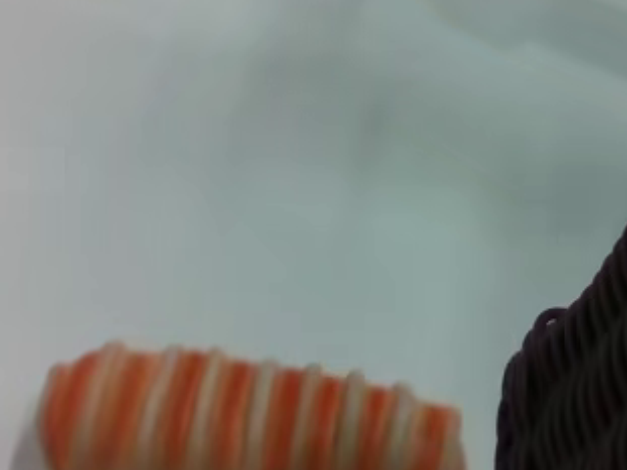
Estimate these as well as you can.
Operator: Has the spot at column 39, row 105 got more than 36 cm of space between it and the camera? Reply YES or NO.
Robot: YES
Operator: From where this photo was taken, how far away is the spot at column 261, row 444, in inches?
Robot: 15.7
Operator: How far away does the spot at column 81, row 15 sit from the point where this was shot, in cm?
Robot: 62.7
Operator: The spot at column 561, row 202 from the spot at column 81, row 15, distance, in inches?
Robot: 10.2
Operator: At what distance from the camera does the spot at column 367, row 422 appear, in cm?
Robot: 40.1
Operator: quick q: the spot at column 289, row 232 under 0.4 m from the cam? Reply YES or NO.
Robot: NO
